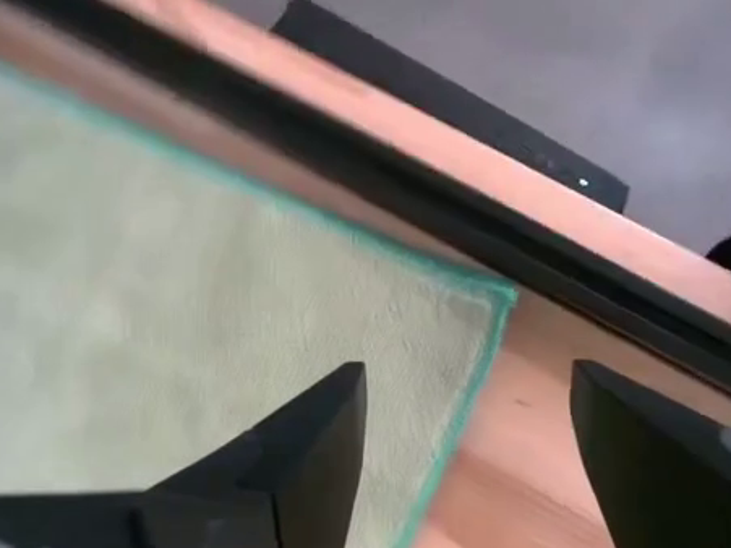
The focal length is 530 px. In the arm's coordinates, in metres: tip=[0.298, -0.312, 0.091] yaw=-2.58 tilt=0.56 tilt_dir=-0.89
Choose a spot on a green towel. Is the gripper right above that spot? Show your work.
Green towel: at (135, 297)
Where the gripper would land: (467, 392)
Offset right in the picture ≈ -0.138 m
Offset up in the picture ≈ 0.038 m
Picture right, in the arm's axes = (cos(yaw), sin(yaw)) = (cos(-2.58), sin(-2.58)) = (-0.846, -0.533)
Picture up, in the arm's axes = (-sin(yaw), cos(yaw)) = (0.533, -0.846)
Move = offset right × picture right + offset up × picture up = -0.138 × (-0.846, -0.533) + 0.038 × (0.533, -0.846) = (0.137, 0.041) m
New position = tip + move = (0.298, -0.312) + (0.137, 0.041) = (0.435, -0.271) m
Length of the move = √(0.137² + 0.041²) = 0.143 m
Lined up (within 0.02 m)? 0.143 ≥ 0.02, so no
